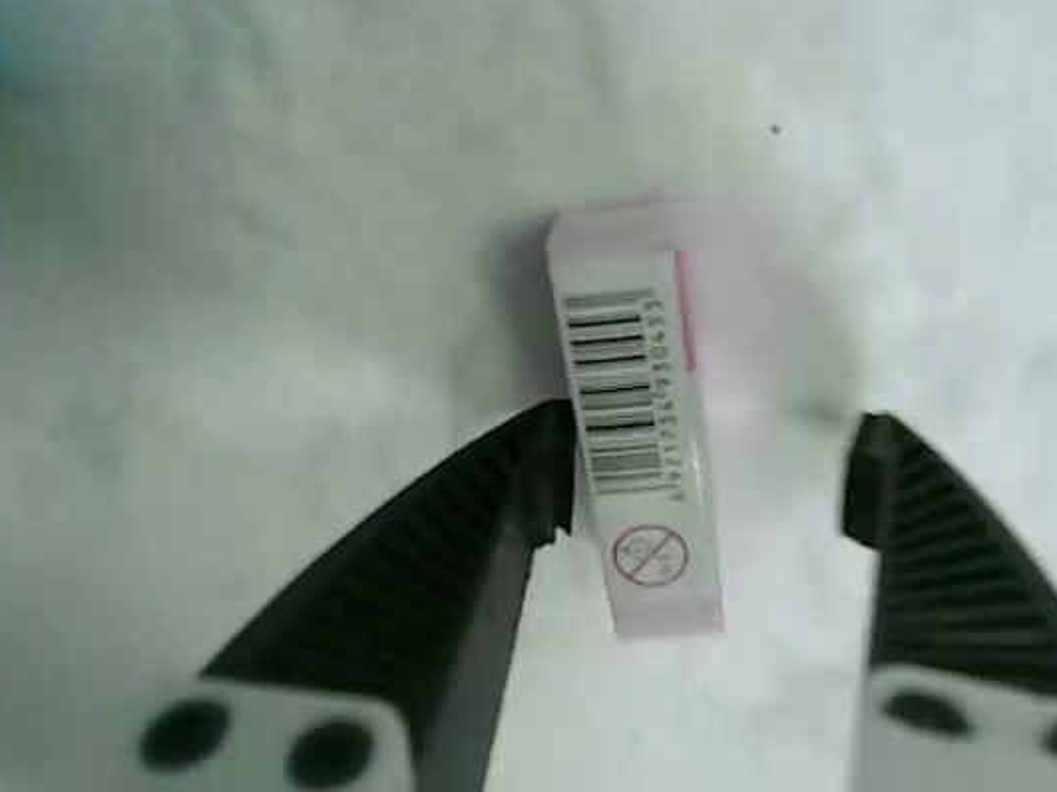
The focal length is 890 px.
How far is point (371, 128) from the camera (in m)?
0.117
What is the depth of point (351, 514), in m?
0.147
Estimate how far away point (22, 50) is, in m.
0.115
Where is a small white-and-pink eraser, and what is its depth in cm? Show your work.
Pixel: (634, 416)
Edge pixels: (578, 430), (702, 413)
Size in the image = sqrt((702 - 578)**2 + (430 - 413)**2) = 125 px
Physical size ~ 1.7 cm
Depth = focal length * physical size / size in the image = 890 * 1.7 / 125 = 12.1 cm
